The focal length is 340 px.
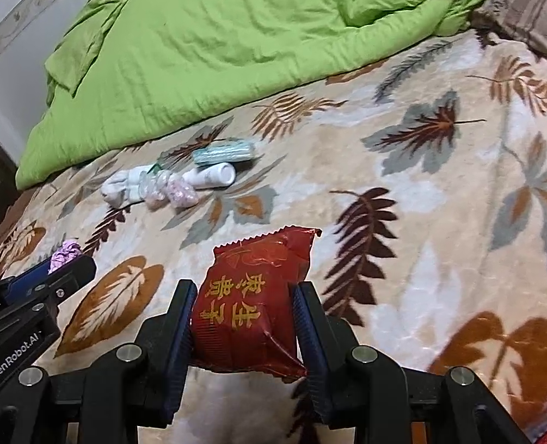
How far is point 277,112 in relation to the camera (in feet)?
1.672

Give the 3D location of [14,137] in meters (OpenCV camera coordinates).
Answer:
(-1.068, -0.338, 1.047)

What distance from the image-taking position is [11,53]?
2.720ft

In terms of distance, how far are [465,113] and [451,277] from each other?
0.753 feet

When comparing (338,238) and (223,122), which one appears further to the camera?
(223,122)

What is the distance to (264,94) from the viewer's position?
22.33 inches

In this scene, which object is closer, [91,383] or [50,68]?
[91,383]

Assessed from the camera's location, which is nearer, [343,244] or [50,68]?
[343,244]

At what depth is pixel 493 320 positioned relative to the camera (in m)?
0.182

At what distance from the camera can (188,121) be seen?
2.013 ft

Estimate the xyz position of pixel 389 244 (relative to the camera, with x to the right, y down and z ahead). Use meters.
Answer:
(0.094, 0.019, 0.258)

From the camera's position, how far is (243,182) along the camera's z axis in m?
0.412

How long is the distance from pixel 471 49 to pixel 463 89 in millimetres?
138

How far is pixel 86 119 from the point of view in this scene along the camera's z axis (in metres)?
0.652

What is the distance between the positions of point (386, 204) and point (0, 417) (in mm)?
300

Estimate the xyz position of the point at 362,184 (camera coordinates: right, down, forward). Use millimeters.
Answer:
(89, -37, 323)

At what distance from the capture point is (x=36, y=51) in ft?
2.785

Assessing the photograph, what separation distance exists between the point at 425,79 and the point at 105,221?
0.532m

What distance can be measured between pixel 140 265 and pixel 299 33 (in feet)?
1.717

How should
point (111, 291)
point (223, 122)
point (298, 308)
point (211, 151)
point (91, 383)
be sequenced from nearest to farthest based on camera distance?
1. point (91, 383)
2. point (298, 308)
3. point (111, 291)
4. point (211, 151)
5. point (223, 122)

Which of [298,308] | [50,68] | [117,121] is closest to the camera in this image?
[298,308]

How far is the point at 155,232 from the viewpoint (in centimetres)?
40.8

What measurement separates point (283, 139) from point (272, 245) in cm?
33.9
